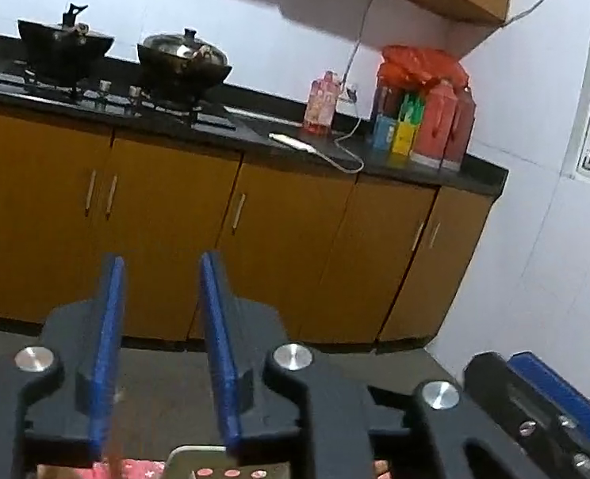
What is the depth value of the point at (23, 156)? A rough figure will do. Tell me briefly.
Close to 111 cm.
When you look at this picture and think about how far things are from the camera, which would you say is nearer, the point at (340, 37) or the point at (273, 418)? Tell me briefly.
Pretty sure it's the point at (273, 418).
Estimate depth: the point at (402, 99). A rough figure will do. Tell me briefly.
Estimated at 208 cm.
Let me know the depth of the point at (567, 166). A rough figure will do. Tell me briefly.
The depth is 169 cm.
